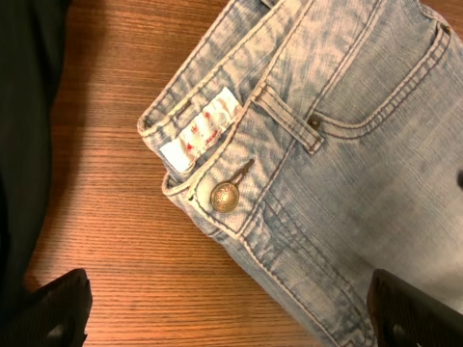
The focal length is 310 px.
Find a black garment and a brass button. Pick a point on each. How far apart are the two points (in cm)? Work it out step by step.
Black garment: at (5, 34), depth ≈ 14.5 cm
Brass button: at (226, 194), depth ≈ 18.2 cm
Difference in the image plane ≈ 12.8 cm
Depth difference = 18.2 - 14.5 = 3.7 cm
Distance = √(difference in the image plane² + depth difference²) = √(12.8² + 3.7²) = 13.3 cm
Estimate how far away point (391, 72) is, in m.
0.209
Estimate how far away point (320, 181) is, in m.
0.205
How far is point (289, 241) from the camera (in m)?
0.202
